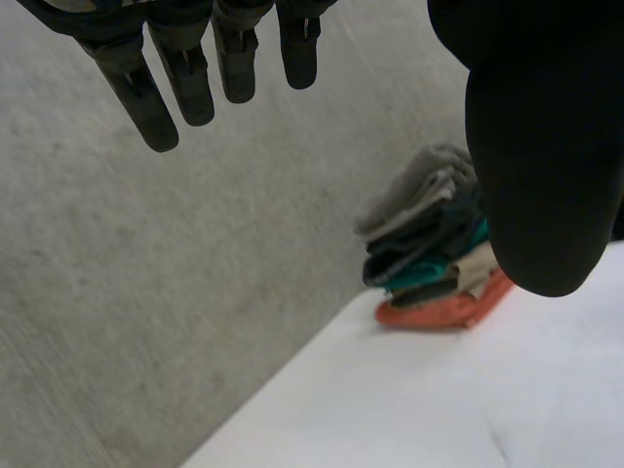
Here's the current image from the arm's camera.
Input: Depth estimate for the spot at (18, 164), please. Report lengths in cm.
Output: 60.2 centimeters
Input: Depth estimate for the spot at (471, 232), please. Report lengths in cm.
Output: 56.6 centimeters
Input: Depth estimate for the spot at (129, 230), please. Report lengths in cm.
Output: 68.5 centimeters
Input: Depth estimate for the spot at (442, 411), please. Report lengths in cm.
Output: 44.6 centimeters
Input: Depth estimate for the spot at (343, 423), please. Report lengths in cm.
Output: 52.0 centimeters
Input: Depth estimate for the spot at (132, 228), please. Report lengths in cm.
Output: 68.9 centimeters
